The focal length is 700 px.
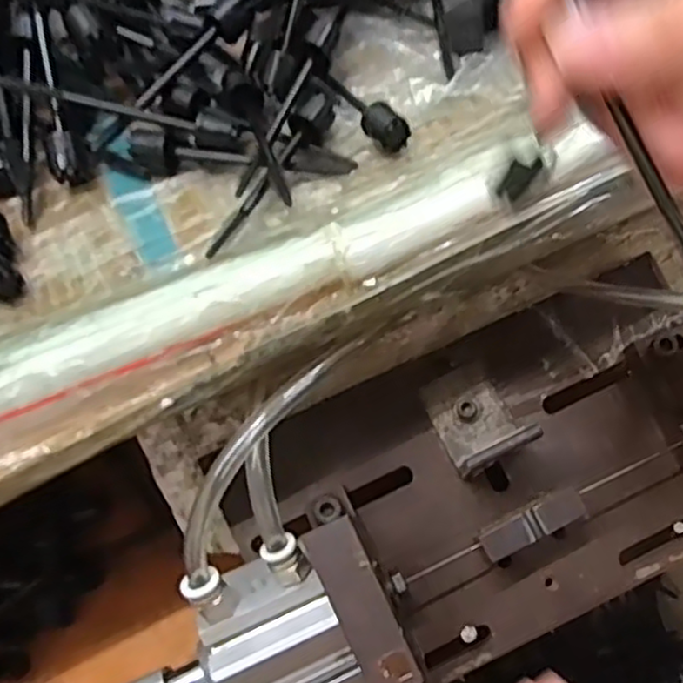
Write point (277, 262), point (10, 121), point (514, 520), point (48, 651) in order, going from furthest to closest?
point (48, 651) → point (10, 121) → point (514, 520) → point (277, 262)

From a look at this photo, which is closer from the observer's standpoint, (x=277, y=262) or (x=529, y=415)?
(x=277, y=262)

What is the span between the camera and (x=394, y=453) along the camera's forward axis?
0.337 m

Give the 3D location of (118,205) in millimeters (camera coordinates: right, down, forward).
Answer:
(-85, -50, 319)

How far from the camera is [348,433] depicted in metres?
0.341

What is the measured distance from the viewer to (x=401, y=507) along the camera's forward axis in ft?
1.079

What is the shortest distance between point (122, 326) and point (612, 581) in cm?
23.9

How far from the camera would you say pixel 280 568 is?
267 mm

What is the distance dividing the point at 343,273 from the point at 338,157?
0.063 meters

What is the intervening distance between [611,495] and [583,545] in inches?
1.11

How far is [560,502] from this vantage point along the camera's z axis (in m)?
0.294

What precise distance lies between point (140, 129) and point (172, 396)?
4.58 inches

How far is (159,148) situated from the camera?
0.314 meters

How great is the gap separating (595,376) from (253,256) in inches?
6.91

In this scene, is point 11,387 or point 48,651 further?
point 48,651

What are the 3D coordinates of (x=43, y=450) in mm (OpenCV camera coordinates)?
(-101, 41, 268)

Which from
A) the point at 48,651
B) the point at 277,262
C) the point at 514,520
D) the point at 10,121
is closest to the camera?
the point at 277,262

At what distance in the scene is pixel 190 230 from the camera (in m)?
0.306

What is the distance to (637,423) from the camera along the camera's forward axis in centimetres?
32.6

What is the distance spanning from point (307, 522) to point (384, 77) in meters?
0.195

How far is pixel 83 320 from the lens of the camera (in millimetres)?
275

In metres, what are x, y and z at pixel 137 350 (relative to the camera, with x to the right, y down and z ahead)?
(-0.068, 0.006, 0.266)
